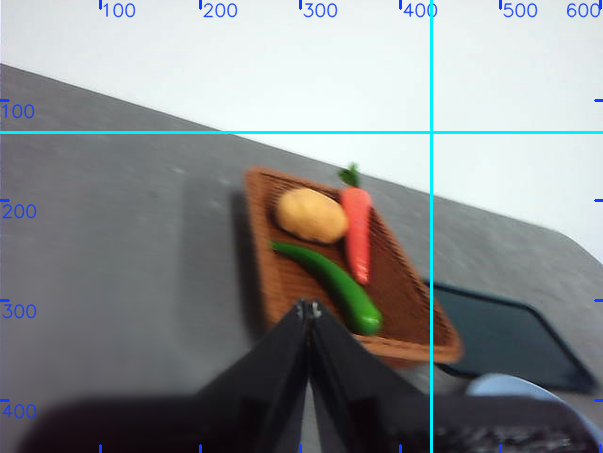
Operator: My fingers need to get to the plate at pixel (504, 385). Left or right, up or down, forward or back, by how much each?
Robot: Right: 20.6 cm, down: 24.3 cm, forward: 25.1 cm.
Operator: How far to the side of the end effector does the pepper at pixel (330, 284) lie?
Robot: Right: 2.3 cm.
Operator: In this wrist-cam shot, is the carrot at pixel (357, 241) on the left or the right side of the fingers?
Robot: Right.
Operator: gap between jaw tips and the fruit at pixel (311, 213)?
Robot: 38.1 cm.
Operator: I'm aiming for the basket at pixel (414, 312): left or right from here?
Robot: Right.
